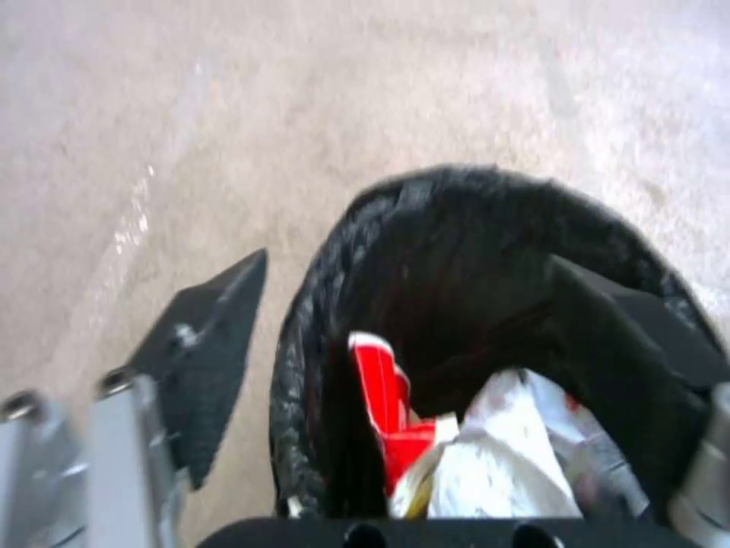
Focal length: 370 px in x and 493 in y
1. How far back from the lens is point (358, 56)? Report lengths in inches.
Depth: 31.9 inches.
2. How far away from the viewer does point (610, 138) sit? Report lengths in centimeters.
The camera is 71.2 centimeters from point (610, 138).
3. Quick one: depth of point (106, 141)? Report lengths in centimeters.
The camera is 65.8 centimeters from point (106, 141).
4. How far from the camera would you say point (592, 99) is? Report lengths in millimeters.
Depth: 771 millimeters.
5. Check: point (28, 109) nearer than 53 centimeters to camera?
Nope.
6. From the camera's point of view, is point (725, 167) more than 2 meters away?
Nope.
